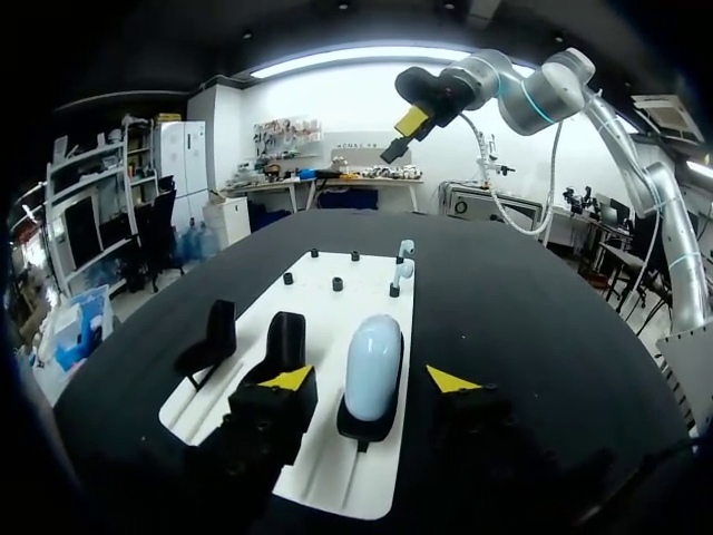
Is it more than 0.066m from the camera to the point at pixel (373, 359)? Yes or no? yes
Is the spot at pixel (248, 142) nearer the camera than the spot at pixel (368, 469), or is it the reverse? the spot at pixel (368, 469)
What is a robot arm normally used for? It is used for moving and handling objects automatically.
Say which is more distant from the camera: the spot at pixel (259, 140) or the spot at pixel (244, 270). the spot at pixel (259, 140)
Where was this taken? It was taken in a workshop or lab, over a table with a black surface.
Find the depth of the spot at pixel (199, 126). 2.10m
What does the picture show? A gripper with yellow-marked fingers is over a black table holding a white board with black holders and a pale blue rounded object, with a robot arm and cluttered workbenches around it.
